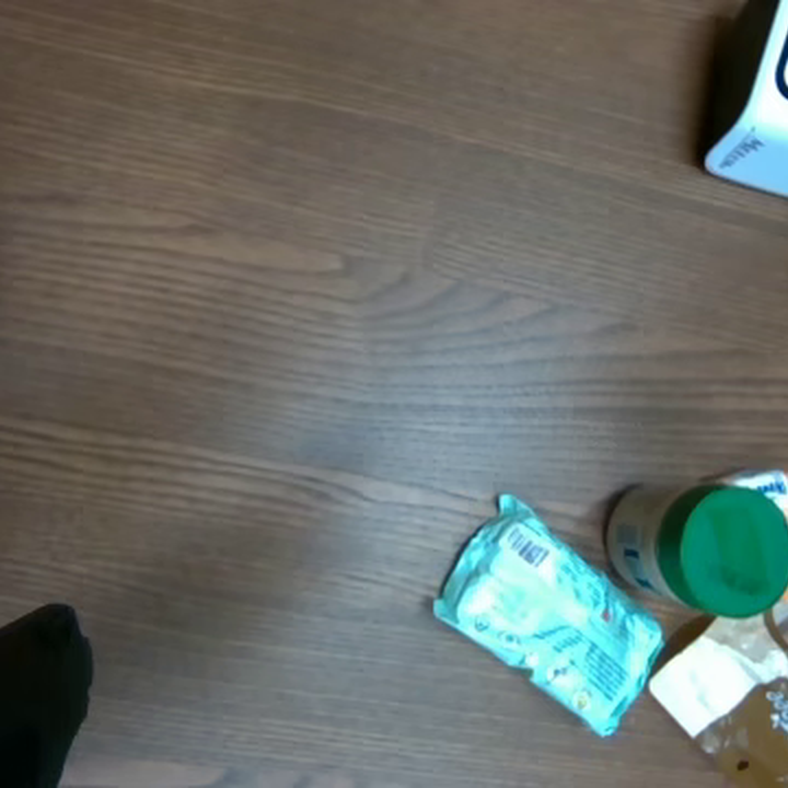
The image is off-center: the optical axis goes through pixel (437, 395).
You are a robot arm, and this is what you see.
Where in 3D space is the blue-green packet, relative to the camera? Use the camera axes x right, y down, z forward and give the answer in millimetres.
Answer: (50, 112, 390)
